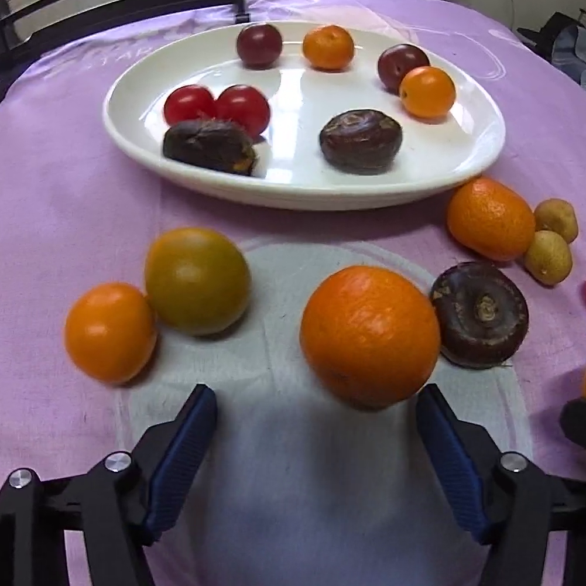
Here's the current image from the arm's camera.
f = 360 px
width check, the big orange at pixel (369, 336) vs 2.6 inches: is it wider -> no
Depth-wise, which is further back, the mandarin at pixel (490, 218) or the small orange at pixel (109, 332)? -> mandarin
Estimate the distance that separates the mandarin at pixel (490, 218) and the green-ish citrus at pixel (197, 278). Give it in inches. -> 4.7
